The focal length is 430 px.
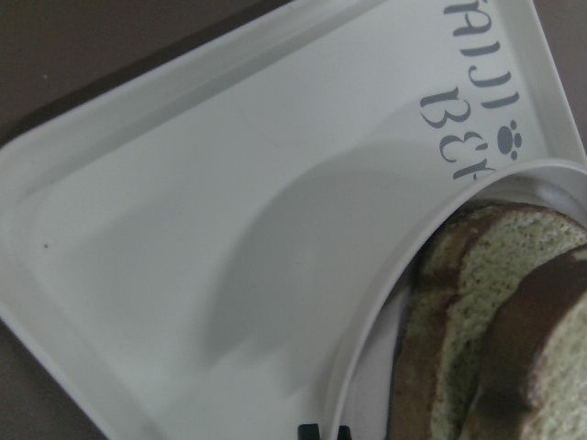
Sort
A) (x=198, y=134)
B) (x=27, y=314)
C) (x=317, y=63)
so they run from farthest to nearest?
(x=317, y=63) → (x=198, y=134) → (x=27, y=314)

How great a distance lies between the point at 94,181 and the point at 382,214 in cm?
11.9

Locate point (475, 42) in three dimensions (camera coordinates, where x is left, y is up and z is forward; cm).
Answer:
(-9.2, 9.1, 21.5)

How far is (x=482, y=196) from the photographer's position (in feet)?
0.61

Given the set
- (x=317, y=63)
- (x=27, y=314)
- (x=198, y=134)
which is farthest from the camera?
(x=317, y=63)

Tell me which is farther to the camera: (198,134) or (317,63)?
(317,63)

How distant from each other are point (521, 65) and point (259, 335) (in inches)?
7.82

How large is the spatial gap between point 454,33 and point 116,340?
0.663 feet

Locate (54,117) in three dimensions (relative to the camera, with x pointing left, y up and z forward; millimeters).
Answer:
(76, 33, 135)

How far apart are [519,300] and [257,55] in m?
0.13

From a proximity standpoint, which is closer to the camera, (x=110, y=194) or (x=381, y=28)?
(x=110, y=194)

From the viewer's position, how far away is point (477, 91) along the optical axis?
217 millimetres

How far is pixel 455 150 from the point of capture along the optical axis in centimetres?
21.2

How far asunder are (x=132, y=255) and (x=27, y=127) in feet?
0.17

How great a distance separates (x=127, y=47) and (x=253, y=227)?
0.251 ft

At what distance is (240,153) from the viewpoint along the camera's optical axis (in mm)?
162

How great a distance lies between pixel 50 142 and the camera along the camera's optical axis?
0.425 feet

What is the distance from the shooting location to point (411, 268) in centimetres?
17.2

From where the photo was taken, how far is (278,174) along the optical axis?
0.17 metres

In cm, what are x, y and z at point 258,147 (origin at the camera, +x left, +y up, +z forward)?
(1.4, 2.9, 16.5)

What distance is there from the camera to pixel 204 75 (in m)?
0.15

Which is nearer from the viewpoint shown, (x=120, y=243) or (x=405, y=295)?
(x=120, y=243)

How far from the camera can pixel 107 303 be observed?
0.468 ft
